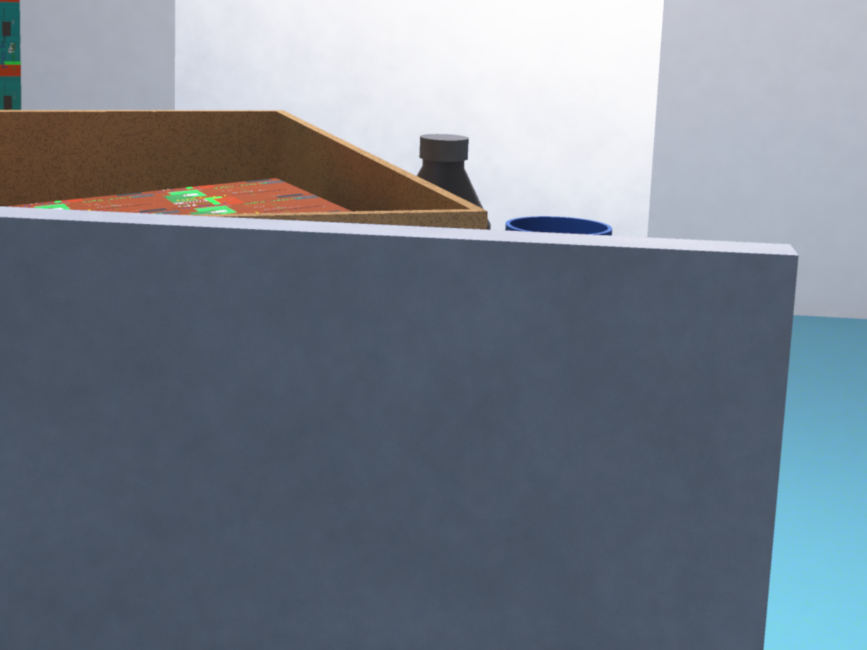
[request] I'd like to know which is nearer the camera: pixel <157, 78> or pixel <165, 164>.
[reply] Pixel <165, 164>, it seems.
[request] I'd like to know which is nearer the camera: pixel <857, 551> or pixel <485, 212>.
[reply] Pixel <485, 212>, it seems.
[request] I'd like to know which is nearer the camera: pixel <576, 270> or pixel <184, 144>.
[reply] Pixel <576, 270>, it seems.
[request] Report the depth value at pixel <744, 119>.
[reply] That's 450.2 centimetres.
[request] How much is the distance from pixel <184, 144> to pixel <857, 551>?
[reply] approx 197.7 centimetres
[request] Find the distance between pixel <165, 164> and pixel <485, 212>.
[reply] That's roughly 40.4 centimetres.
